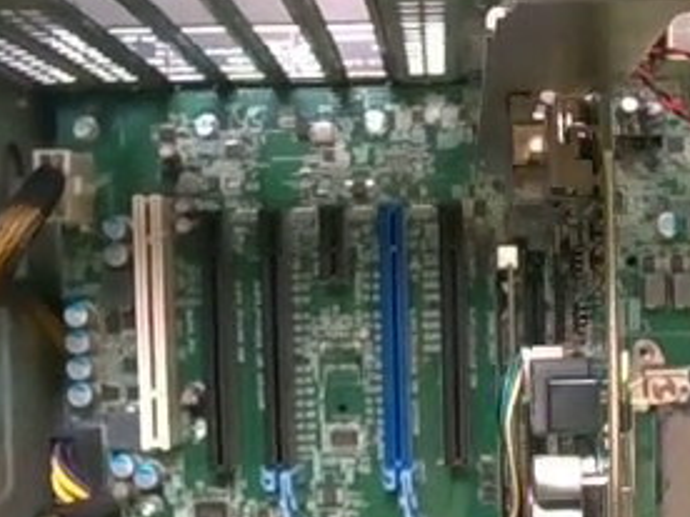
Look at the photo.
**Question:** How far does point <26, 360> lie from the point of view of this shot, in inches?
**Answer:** approx. 13.4 in

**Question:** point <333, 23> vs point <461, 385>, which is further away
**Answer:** point <461, 385>

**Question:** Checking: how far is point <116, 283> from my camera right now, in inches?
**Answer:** approx. 14.0 in

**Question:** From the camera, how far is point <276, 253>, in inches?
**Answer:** approx. 13.6 in

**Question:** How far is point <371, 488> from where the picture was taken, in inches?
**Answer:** approx. 13.5 in

